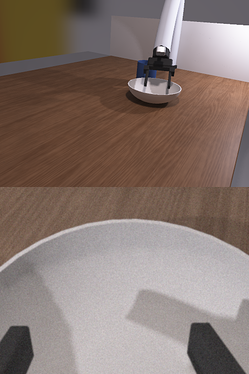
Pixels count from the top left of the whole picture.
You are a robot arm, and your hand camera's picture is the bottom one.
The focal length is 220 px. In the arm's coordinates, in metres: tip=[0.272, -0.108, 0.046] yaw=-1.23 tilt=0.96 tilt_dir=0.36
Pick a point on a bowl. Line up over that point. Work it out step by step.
Bowl: pixel (118, 334)
Spot straight below the gripper: (112, 361)
Gap right in the image ≈ 0.004 m
Gap up in the image ≈ 0.019 m
Image right, in the arm's axes = (cos(yaw), sin(yaw)) = (cos(-1.23), sin(-1.23)) = (0.334, -0.942)
Image up, in the arm's axes = (-sin(yaw), cos(yaw)) = (0.942, 0.334)
Move = gap right · image right + gap up · image up = 0.004 · (0.334, -0.942) + 0.019 · (0.942, 0.334) = (0.019, 0.003) m
Target = tip + move = (0.272, -0.108) + (0.019, 0.003) = (0.291, -0.105) m
Length of the move = √(0.019² + 0.003²) = 0.019 m
Lined up before moving (within 0.02 m)? 0.019 < 0.02, so yes
